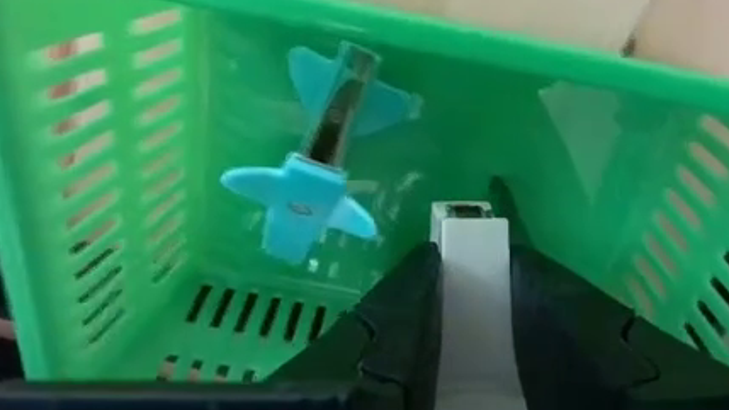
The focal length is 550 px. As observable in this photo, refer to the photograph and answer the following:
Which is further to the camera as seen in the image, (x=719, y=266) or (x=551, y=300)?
(x=719, y=266)

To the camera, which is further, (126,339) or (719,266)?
(126,339)

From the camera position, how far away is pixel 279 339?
0.532 feet

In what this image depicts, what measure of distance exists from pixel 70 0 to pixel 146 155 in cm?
4.3

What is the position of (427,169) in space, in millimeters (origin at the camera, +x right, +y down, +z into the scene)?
(17, -10, 149)

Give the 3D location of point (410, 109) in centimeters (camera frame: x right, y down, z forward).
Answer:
(1.2, -2.4, 13.8)

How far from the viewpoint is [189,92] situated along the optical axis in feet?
0.47

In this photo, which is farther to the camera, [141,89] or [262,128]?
[262,128]

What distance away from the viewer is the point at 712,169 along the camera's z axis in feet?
0.39

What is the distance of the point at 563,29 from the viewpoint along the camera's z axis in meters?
0.13

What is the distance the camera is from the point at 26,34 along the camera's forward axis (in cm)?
9.2

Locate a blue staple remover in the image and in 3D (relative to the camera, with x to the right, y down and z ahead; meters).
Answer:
[316, 164], at (-0.010, -0.009, 0.126)

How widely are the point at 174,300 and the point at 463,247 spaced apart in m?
0.10

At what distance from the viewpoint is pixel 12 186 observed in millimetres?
100

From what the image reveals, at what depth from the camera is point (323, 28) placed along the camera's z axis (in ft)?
0.25

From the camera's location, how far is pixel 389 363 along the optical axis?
63mm

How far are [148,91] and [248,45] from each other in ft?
0.09

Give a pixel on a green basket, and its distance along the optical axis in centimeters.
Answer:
(77,157), 11.3 centimeters

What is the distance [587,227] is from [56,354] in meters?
0.13
